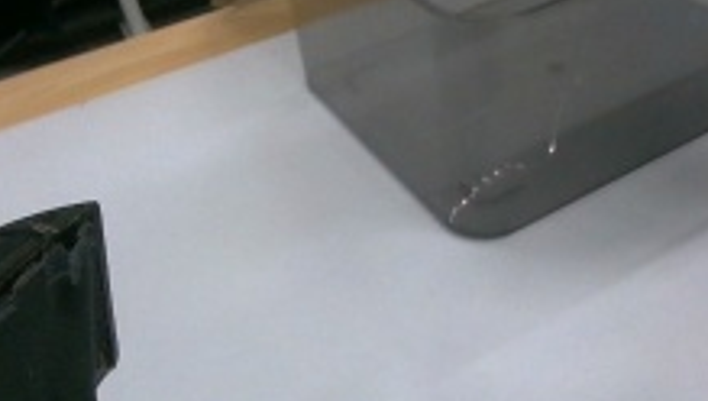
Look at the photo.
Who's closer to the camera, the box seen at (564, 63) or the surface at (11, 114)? The box seen at (564, 63) is closer to the camera.
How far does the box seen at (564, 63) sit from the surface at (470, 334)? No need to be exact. About 0.10 m, straight-line.
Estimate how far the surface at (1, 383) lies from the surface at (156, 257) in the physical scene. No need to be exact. I get 0.24 m.
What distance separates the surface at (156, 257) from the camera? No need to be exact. 0.30 m.
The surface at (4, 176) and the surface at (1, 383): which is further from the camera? My answer is the surface at (4, 176).
